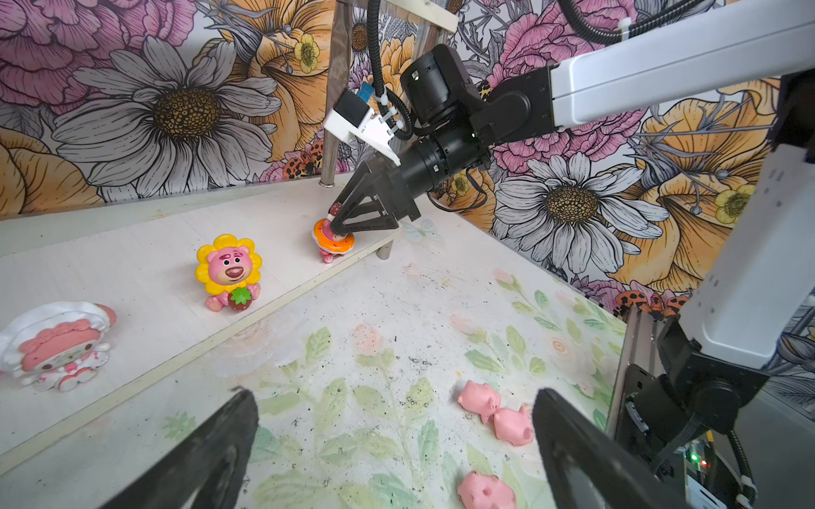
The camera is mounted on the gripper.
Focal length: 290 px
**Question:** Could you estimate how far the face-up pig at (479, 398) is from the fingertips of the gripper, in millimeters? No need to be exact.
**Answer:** about 276 millimeters

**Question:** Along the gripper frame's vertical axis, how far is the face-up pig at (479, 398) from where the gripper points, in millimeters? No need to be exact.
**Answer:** 206 millimeters down

